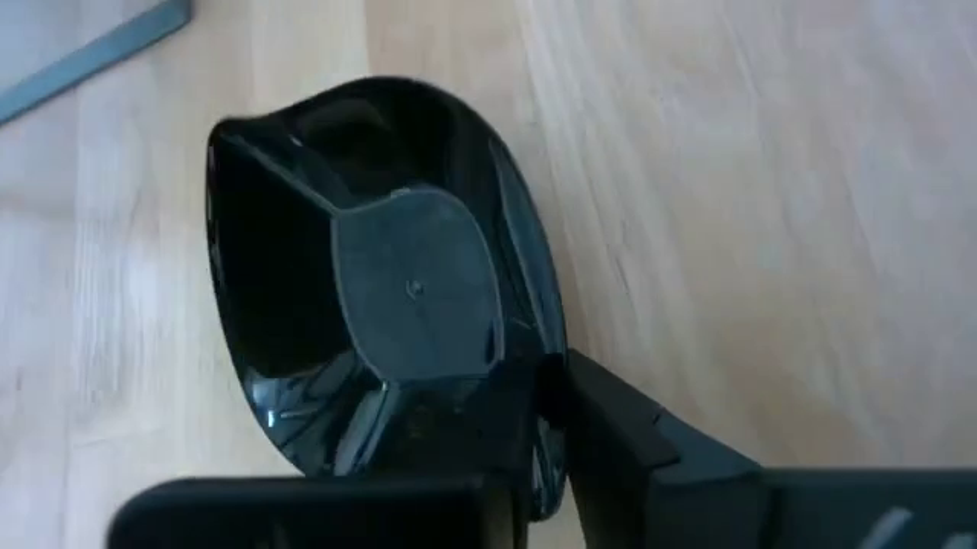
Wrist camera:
Query: Determine if the end effector, advanced 1cm along its pointing direction, would still be short of the black leaf-shaped plate near (374, 290). Return a boolean.
Result: true
Query: The black leaf-shaped plate near (374, 290): left or right of the hand?
Result: left
